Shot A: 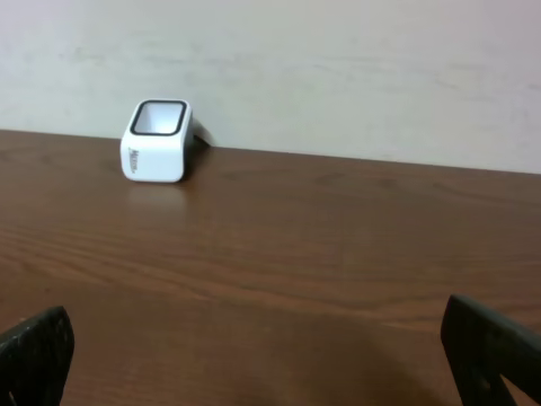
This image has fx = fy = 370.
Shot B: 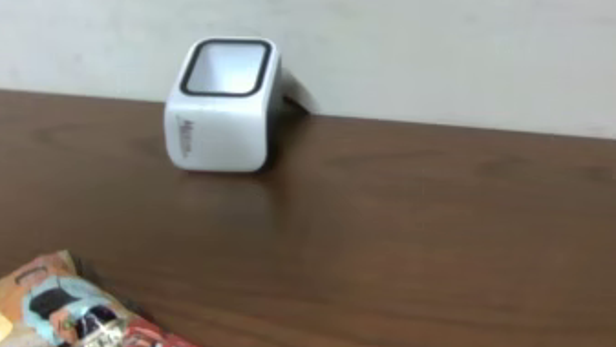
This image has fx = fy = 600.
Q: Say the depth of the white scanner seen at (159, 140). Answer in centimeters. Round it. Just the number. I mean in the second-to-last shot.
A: 47
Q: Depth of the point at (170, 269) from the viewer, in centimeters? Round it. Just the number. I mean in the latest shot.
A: 40
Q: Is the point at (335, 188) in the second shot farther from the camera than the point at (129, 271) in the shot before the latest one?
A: yes
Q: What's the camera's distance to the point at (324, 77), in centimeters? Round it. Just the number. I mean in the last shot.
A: 60
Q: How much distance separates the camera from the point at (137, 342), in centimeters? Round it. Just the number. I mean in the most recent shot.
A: 28
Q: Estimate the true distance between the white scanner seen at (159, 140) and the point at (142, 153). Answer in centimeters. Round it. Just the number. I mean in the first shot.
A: 3
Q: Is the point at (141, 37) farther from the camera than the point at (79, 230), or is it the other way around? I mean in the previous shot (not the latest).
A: point at (141, 37)
